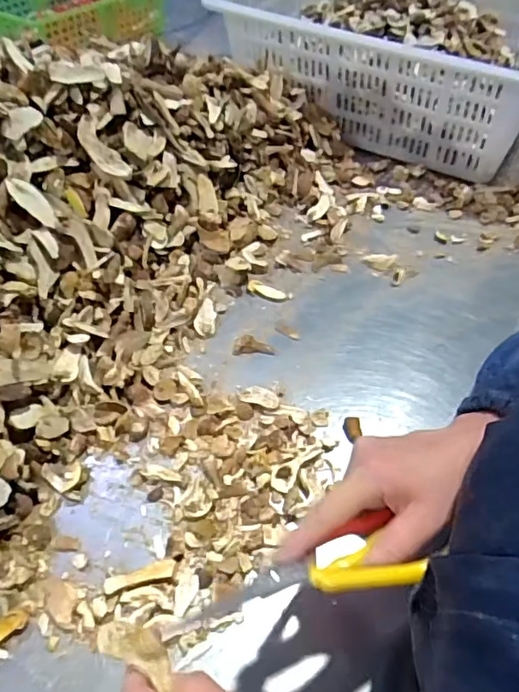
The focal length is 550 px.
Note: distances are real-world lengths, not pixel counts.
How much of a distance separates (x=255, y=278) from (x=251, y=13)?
40.4 centimetres

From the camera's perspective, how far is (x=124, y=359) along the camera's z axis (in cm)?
56.4

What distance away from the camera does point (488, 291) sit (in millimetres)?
673

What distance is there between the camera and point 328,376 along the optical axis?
0.580 metres

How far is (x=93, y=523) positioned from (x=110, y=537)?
2.1 cm

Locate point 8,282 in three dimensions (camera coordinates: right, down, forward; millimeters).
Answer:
(-233, -60, 528)

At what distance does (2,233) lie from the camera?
0.530 meters

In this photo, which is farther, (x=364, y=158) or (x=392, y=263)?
(x=364, y=158)

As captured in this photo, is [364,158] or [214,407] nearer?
[214,407]

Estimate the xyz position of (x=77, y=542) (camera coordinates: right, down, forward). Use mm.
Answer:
(-146, 158, 465)

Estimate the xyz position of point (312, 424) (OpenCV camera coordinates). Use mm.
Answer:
(52, 75, 533)

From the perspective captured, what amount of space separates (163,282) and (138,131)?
182 mm

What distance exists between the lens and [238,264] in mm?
656

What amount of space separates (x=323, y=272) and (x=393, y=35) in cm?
39.8

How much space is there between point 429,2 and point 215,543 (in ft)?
2.774

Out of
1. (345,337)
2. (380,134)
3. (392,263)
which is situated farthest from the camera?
(380,134)

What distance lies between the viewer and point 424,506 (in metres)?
0.323

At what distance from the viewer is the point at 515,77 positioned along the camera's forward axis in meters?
0.658

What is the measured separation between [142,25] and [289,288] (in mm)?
839

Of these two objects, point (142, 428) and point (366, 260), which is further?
point (366, 260)

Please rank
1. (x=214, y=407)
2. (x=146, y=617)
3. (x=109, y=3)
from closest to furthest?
1. (x=146, y=617)
2. (x=214, y=407)
3. (x=109, y=3)

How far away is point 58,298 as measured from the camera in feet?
1.882

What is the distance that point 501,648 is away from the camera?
0.729 ft
